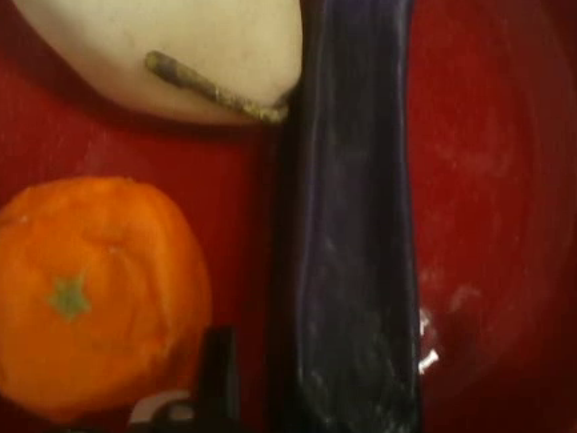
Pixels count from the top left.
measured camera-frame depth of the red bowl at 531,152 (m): 0.256
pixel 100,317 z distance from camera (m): 0.184
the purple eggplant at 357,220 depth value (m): 0.209
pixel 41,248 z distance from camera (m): 0.185
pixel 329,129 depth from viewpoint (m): 0.214
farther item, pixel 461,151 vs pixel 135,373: pixel 461,151
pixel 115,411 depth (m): 0.187
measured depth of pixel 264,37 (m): 0.206
